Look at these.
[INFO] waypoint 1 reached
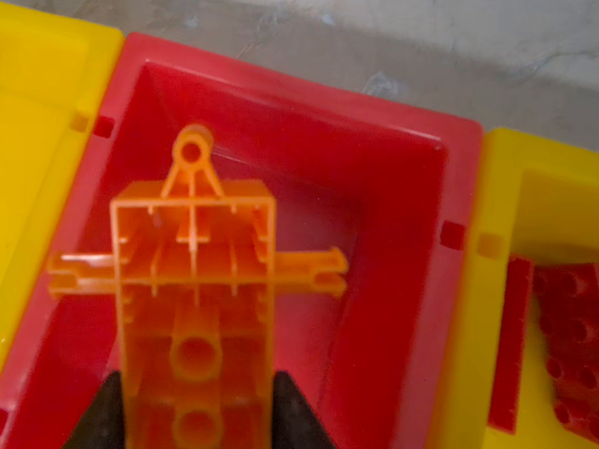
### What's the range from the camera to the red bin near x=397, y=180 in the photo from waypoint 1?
16.1 cm

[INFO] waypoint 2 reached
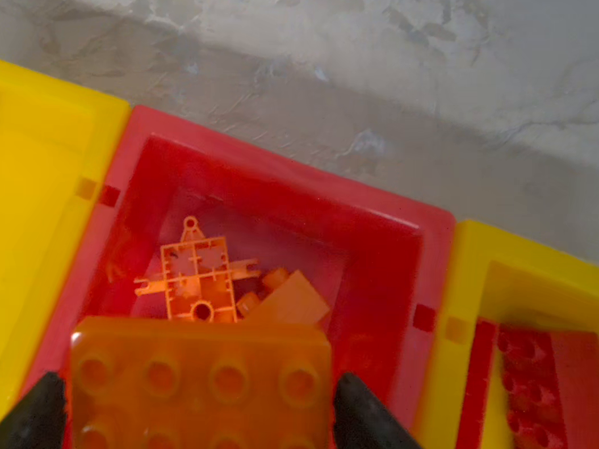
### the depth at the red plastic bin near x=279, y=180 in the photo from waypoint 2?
13.7 cm

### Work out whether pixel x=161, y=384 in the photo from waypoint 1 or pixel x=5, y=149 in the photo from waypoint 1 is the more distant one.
Pixel x=5, y=149 in the photo from waypoint 1

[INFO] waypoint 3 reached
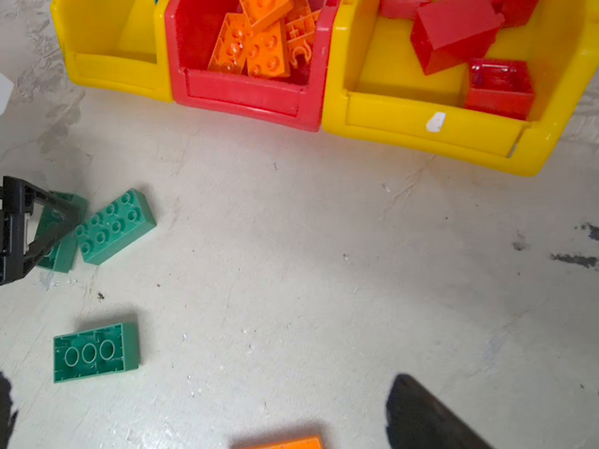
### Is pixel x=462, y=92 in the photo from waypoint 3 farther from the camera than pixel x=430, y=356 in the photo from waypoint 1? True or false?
True

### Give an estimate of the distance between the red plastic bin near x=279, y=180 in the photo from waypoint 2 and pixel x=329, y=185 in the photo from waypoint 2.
1.7 cm

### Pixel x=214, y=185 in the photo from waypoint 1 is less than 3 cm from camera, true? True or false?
False

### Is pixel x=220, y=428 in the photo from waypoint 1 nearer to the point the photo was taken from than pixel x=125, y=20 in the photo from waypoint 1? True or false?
True

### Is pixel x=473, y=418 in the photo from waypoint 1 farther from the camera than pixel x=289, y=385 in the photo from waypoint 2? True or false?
True

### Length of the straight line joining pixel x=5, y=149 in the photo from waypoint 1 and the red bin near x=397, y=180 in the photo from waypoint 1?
19.6 cm

